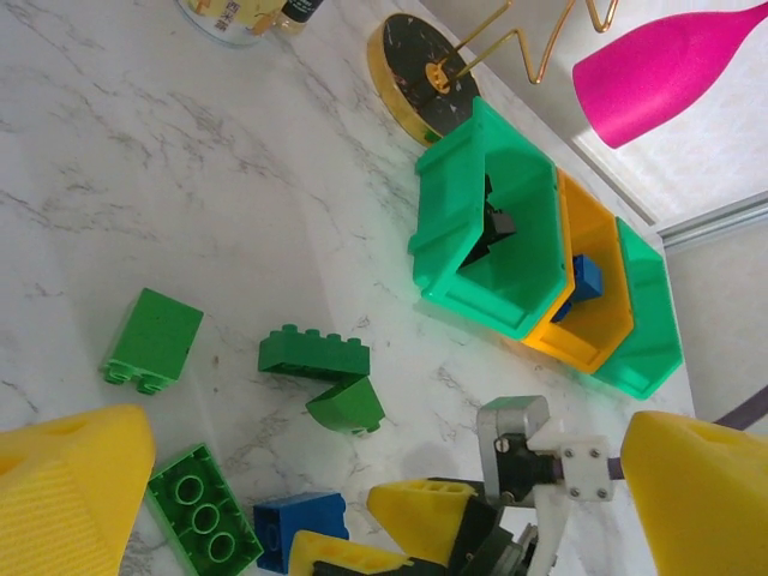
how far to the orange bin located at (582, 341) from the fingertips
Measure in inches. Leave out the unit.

16.3

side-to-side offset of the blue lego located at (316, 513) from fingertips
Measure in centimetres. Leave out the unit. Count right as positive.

-3.8

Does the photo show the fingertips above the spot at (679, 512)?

Yes

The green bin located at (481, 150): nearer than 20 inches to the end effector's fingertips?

Yes

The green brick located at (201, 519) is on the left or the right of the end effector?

left

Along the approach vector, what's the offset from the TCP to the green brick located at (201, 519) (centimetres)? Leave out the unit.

7.1

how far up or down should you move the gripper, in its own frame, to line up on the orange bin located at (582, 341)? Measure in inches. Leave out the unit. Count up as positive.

-7.9

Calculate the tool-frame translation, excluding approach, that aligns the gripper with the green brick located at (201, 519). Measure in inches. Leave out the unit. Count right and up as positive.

-3.6, -5.4

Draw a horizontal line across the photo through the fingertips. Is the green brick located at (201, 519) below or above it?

Below

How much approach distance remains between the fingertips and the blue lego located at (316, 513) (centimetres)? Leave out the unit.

8.9

